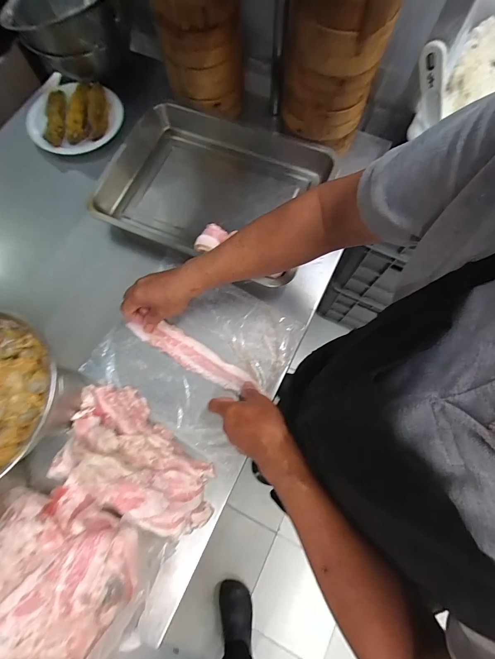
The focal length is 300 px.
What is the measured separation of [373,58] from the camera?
44.2 cm

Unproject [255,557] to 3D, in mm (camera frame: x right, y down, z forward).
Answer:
(32, 867, 1159)

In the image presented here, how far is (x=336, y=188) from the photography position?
0.345 m

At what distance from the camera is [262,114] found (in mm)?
652

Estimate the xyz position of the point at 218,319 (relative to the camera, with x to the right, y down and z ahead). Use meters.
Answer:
(-0.049, -0.017, 0.516)

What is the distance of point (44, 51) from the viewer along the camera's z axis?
553mm

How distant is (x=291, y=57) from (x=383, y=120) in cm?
30.0

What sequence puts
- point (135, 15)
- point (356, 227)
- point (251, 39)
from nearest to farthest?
point (356, 227) < point (251, 39) < point (135, 15)

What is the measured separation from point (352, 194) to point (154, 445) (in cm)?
41.8

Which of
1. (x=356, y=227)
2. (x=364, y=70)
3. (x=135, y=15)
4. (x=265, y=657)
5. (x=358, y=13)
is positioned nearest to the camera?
(x=356, y=227)

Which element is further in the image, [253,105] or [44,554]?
[253,105]

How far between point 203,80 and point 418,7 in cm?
34.3

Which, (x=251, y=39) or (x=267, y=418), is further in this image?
(x=251, y=39)

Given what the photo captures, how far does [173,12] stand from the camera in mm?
431

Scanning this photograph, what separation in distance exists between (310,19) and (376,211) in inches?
11.18

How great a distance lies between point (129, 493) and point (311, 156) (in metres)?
0.622

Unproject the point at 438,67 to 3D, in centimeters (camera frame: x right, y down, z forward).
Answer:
(31.5, -43.3, 50.3)

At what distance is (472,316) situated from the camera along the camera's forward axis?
0.199 m

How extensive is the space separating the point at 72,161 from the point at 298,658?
167.2 centimetres

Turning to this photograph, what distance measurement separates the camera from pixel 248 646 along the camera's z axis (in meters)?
0.988

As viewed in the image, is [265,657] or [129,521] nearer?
[129,521]

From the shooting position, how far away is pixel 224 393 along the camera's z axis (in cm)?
47.7

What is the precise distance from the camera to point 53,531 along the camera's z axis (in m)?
0.384
